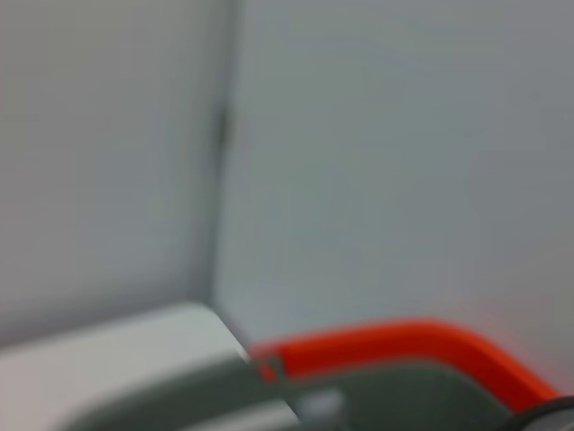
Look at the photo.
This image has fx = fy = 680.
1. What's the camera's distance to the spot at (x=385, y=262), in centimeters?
Roughly 46.0 centimeters
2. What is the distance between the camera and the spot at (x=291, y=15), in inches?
Roughly 20.4 inches
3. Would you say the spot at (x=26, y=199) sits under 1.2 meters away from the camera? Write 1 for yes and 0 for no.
1
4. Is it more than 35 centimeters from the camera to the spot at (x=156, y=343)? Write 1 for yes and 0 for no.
1
